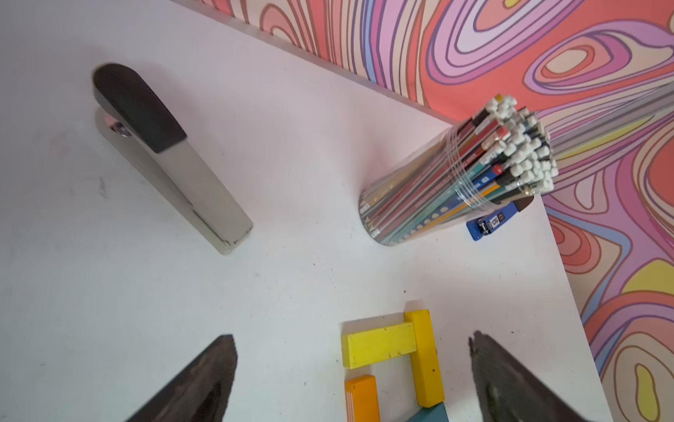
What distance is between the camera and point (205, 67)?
0.28 metres

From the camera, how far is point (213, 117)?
27.1 centimetres

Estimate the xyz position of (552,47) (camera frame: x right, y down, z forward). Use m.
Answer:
(0.352, -0.249, 0.400)

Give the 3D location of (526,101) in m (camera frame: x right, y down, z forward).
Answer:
(0.387, -0.210, 0.507)

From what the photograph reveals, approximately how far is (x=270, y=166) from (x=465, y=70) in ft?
1.23

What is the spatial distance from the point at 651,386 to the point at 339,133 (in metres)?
0.74

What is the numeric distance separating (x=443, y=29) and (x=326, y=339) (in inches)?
16.27

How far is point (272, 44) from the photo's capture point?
0.35 metres

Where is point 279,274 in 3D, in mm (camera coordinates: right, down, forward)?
(-54, 56, 258)

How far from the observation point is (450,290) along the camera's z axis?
36.5 centimetres

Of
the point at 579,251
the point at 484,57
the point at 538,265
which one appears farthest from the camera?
the point at 579,251

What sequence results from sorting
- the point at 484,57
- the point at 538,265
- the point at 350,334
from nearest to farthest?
the point at 350,334 < the point at 484,57 < the point at 538,265

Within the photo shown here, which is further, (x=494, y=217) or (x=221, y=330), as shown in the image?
(x=494, y=217)

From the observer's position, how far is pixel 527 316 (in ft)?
1.43

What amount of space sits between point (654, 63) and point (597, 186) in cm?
24.3

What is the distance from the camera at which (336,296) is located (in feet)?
0.92

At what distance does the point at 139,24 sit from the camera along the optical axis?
10.29 inches

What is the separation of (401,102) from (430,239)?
9.17 inches

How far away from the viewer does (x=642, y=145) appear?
0.51 metres

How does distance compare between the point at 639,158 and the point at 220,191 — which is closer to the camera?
the point at 220,191

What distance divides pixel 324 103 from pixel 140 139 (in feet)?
0.72

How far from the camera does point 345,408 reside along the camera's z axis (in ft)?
0.83
